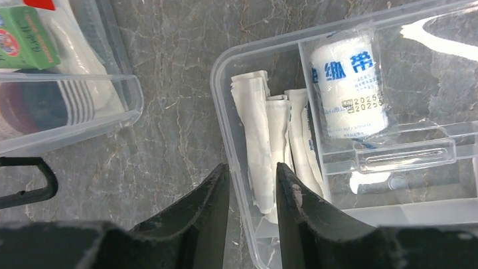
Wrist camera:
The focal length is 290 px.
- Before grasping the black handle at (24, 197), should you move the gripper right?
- No.
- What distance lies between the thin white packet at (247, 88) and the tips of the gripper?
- 49 millimetres.
